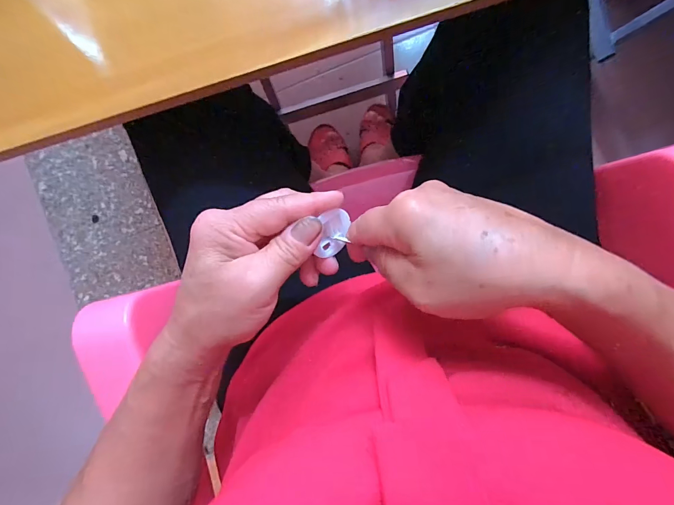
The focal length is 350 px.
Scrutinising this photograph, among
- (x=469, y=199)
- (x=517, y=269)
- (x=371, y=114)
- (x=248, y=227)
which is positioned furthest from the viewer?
(x=371, y=114)

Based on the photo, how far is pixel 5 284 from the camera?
1008 millimetres

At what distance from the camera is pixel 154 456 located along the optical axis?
0.710 feet

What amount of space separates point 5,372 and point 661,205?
144.4 centimetres

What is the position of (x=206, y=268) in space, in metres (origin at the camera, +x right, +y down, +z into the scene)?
(-0.068, 0.009, 0.187)

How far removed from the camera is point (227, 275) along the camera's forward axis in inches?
7.31

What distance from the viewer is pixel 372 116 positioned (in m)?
0.719

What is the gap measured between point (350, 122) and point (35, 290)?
1.061 metres

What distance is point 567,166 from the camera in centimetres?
33.4

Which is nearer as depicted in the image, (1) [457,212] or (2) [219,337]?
(1) [457,212]

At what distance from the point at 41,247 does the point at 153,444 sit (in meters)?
1.196

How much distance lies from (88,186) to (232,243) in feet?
2.559

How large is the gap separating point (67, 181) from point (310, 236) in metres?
0.832

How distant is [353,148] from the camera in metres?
0.760

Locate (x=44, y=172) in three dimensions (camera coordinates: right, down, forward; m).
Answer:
(-0.650, -0.178, 0.788)

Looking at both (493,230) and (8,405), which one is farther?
(8,405)

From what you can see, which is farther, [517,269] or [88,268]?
[88,268]

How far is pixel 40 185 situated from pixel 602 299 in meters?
1.011

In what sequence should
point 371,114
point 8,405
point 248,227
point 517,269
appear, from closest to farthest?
1. point 517,269
2. point 248,227
3. point 371,114
4. point 8,405

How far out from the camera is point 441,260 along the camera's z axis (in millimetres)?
165

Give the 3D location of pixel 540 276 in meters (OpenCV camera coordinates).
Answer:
(0.089, 0.011, 0.154)

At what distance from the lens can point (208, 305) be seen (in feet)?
0.618

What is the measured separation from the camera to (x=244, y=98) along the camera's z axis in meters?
0.434
